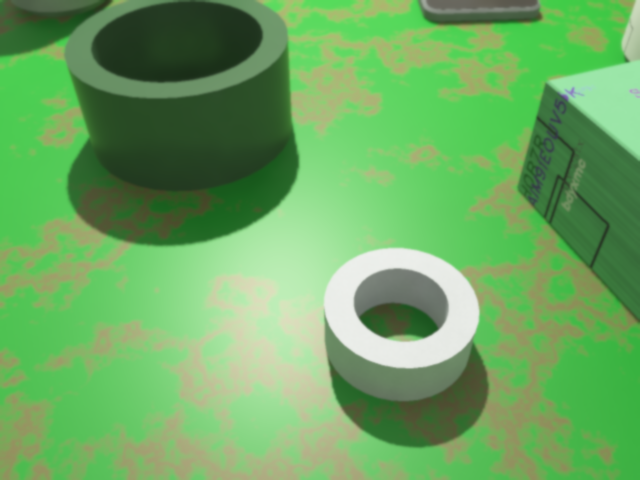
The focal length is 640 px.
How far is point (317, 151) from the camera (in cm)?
30.7
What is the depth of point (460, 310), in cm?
21.3
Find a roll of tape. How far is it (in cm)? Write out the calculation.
Position in the image: (390, 359)
Opposite edges: (324, 324), (477, 324)
Size in pixels = 477 - 324 = 153 px
Physical size: about 5.0 cm
Distance = focal length * physical size / size in pixels = 640 * 5.0 / 153 = 20.9 cm
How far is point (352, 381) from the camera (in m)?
0.213
